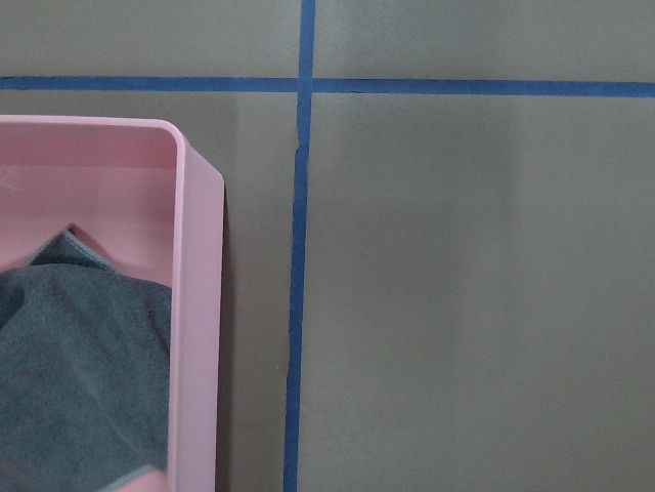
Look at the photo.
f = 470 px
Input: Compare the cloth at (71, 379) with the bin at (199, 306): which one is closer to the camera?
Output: the bin
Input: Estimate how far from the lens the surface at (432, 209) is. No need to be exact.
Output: approximately 34 cm
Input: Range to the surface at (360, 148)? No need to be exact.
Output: approximately 34 cm
